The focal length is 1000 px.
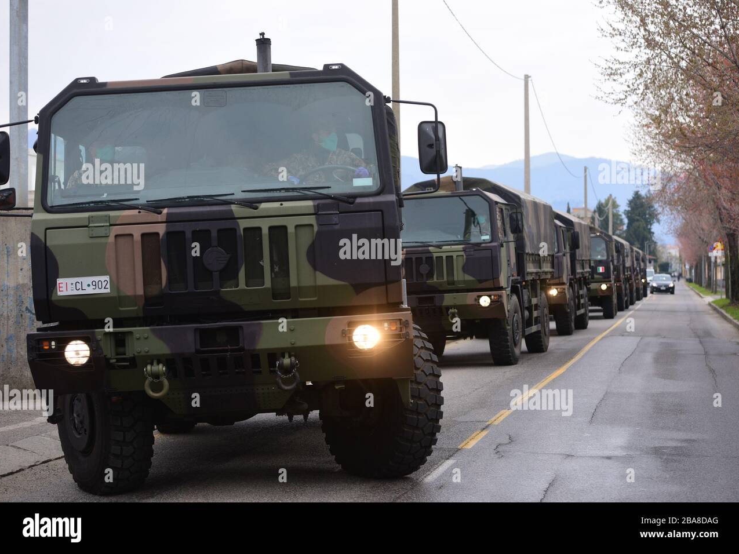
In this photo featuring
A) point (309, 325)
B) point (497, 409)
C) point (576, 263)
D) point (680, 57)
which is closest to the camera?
point (309, 325)

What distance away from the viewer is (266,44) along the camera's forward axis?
7.55 m

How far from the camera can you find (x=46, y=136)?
6.79 m

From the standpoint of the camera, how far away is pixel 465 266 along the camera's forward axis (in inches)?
614

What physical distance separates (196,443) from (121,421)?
2.80m

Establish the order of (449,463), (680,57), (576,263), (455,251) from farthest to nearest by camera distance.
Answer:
(576,263)
(680,57)
(455,251)
(449,463)

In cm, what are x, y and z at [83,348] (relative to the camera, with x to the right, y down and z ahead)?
(-184, 46, 643)

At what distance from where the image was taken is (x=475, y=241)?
1565 centimetres

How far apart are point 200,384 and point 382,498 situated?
142 centimetres

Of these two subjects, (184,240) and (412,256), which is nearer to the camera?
(184,240)

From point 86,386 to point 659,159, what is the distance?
138 ft

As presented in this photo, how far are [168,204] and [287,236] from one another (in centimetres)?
82

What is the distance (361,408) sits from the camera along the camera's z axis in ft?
23.5

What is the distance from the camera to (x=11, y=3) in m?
12.6

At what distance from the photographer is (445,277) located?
1574 cm

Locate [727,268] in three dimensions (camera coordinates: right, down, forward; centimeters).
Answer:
(1669, -39, 4642)

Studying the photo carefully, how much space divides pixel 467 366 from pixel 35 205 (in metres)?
11.3

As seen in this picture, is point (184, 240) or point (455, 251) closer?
point (184, 240)

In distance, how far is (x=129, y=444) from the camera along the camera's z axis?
678 centimetres

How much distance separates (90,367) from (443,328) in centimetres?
1001

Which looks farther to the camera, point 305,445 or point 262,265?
point 305,445

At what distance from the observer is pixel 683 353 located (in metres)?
19.1

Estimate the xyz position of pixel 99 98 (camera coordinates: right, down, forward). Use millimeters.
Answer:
(-1877, -1246, 6943)
